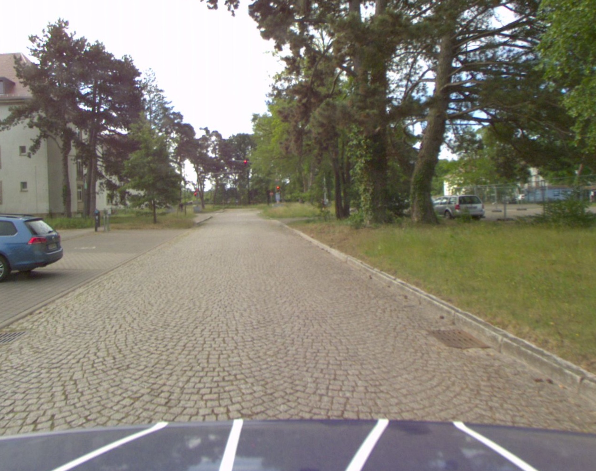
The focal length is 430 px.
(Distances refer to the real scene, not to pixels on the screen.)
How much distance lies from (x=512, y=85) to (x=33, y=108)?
35.6 metres

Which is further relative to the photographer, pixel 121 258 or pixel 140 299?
pixel 121 258

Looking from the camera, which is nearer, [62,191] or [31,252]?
[31,252]

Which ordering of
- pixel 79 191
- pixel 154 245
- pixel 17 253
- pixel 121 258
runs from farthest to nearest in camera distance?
pixel 79 191 > pixel 154 245 > pixel 121 258 > pixel 17 253

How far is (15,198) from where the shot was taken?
37553mm

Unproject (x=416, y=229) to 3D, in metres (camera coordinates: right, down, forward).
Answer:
(4.16, -0.26, 16.40)

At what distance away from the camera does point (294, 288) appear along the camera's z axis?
8.37 m

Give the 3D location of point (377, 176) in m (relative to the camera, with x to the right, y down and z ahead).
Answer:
(2.87, -2.24, 16.54)

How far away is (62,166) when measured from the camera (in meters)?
40.7

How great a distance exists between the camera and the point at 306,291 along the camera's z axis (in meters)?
8.10

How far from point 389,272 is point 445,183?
5573cm

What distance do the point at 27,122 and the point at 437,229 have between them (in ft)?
126

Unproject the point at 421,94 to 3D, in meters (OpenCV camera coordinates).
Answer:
(5.96, -7.04, 21.94)

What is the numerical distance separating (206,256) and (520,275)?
27.5 ft

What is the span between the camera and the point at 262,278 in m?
9.35

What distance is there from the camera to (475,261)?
9.24 meters

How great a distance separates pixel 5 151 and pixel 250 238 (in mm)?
32462

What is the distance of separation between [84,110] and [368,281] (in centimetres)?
3359

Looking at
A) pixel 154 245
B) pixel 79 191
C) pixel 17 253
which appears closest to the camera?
pixel 17 253

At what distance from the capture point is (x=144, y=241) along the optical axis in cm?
1968

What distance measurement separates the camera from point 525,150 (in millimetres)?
19307

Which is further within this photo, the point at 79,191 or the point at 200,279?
the point at 79,191

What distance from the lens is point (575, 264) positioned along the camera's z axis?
8854 mm
